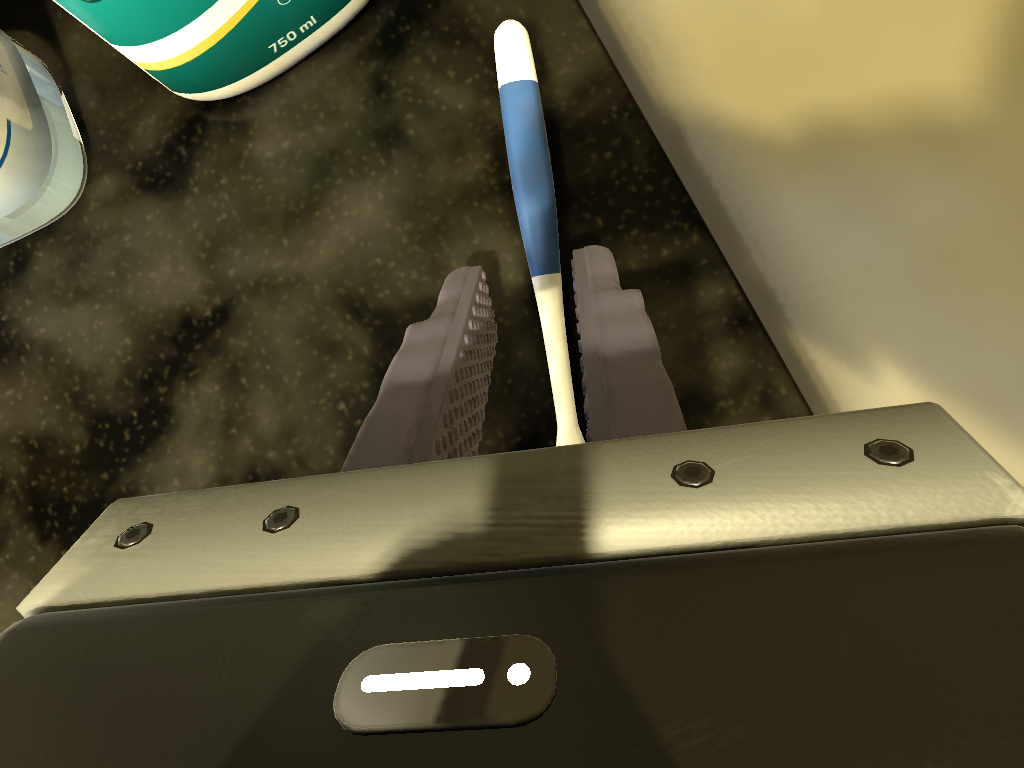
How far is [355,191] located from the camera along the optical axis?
22.9 cm

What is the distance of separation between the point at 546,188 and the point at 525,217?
1.3cm

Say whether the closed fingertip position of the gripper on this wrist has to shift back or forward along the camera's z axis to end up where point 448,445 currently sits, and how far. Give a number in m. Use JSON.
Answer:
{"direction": "back", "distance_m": 0.072}

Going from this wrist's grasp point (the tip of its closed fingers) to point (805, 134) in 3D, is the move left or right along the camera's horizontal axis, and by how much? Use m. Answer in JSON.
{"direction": "right", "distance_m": 0.067}

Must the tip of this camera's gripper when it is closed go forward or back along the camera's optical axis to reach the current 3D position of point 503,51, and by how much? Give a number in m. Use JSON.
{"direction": "forward", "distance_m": 0.033}

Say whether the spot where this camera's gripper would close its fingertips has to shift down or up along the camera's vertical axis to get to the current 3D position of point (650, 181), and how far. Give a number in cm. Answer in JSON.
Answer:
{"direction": "up", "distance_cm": 4.7}

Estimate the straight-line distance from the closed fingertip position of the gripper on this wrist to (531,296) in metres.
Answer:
0.040

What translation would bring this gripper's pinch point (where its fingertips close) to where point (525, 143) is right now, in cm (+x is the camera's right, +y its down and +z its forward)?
(-0.2, -5.8, 3.0)

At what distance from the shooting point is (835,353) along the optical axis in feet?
0.642

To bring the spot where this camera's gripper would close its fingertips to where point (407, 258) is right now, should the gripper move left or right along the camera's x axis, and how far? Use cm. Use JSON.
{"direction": "left", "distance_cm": 4.6}

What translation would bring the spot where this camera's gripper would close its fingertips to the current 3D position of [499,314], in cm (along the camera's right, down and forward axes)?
(-1.1, 0.2, 4.1)

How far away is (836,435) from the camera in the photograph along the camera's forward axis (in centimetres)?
6.9

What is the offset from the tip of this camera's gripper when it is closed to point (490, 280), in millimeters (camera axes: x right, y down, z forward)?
(-15, -11, 41)

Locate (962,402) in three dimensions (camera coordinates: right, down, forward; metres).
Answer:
(0.110, 0.004, 0.146)

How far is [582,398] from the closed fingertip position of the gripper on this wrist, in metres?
0.054

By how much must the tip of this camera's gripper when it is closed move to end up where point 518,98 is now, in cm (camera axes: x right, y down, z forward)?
(-0.4, -7.4, 3.1)

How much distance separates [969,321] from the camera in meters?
0.129

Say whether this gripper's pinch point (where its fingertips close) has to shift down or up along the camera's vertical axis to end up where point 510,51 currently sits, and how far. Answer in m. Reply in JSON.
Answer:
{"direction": "up", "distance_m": 0.092}

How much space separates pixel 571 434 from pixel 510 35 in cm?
14.6
